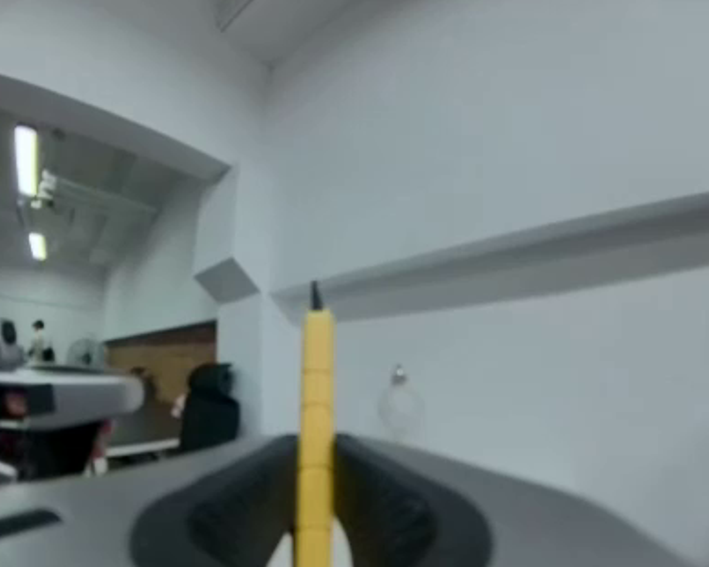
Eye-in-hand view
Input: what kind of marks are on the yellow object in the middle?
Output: thin lines running across it
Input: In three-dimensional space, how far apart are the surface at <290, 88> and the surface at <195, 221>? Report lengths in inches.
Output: 46.4
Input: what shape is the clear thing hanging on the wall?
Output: it's a rounded loop.
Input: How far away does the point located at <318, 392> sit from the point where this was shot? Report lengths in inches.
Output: 4.4
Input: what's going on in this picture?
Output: a gripper's dark fingers are at the bottom with a yellow stick-like object upright between them, facing a pale wall with a room visible off to the left.
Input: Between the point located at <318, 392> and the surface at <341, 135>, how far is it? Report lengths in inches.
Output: 45.5
